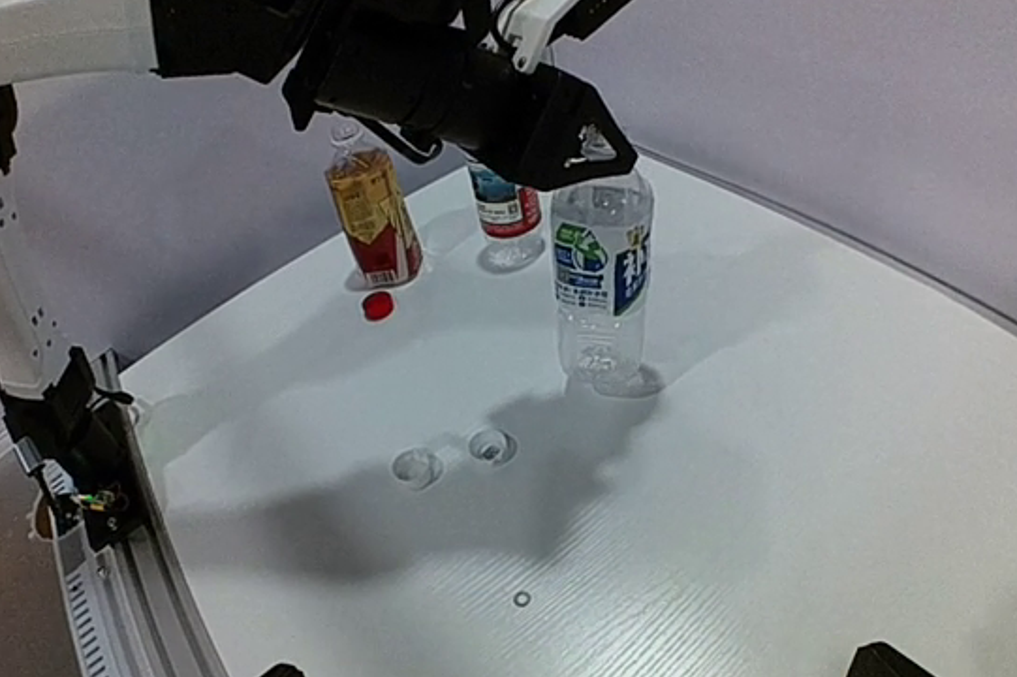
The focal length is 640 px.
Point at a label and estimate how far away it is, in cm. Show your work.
Location: (602, 262)
Endpoints: (555, 267), (647, 271)
Span in the image = √((647 − 555)² + (271 − 267)²) = 92 px
Actual span ≈ 6.4 cm
Distance = focal length × actual span ÷ span in the image = 640 × 6.4 ÷ 92 = 44.5 cm
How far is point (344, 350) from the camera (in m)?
0.628
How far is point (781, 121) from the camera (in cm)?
65.4
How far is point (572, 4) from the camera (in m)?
0.313
